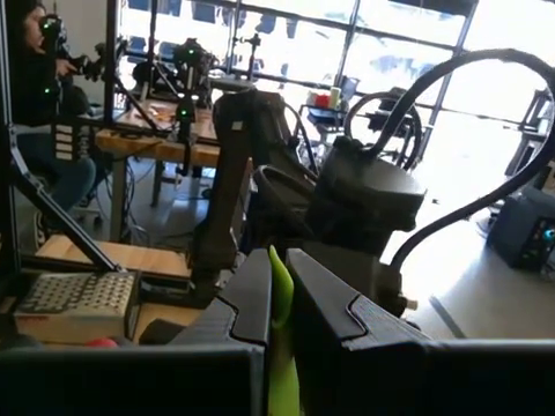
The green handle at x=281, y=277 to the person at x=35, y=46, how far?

Around 2.01 m.

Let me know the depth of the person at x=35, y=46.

Roughly 1.60 m.

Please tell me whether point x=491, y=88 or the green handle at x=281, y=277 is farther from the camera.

Point x=491, y=88, it's more distant.

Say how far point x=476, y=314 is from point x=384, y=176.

The distance is about 2.69 m.

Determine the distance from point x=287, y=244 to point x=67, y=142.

Just about 1.72 m.

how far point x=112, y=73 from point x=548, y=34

It's about 4.79 m.

